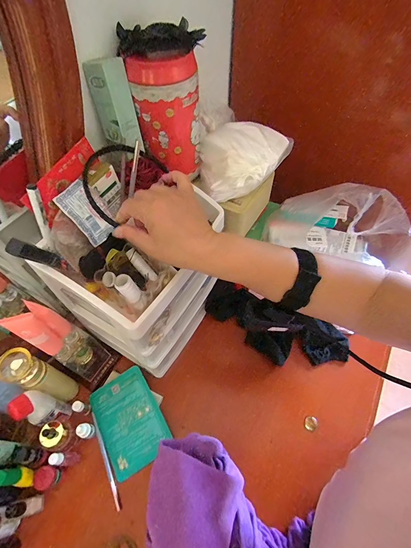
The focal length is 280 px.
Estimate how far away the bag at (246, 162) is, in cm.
49.3
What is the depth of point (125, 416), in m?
0.470
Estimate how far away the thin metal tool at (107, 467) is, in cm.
45.7
